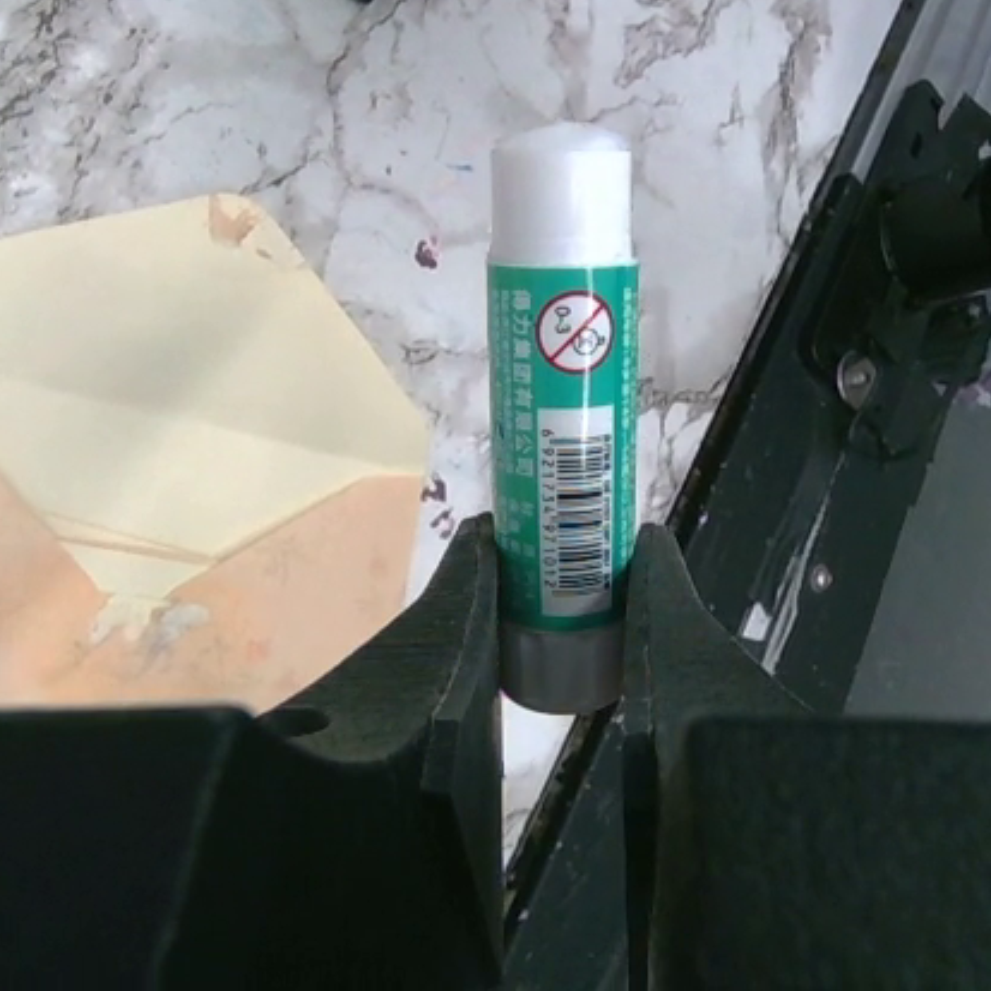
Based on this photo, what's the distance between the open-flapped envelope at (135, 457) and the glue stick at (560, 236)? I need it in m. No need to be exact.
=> About 0.19 meters.
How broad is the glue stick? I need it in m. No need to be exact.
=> Probably around 0.02 meters.
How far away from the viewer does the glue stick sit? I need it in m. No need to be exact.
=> Roughly 0.11 meters.
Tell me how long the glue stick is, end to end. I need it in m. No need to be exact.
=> Somewhere around 0.08 meters.
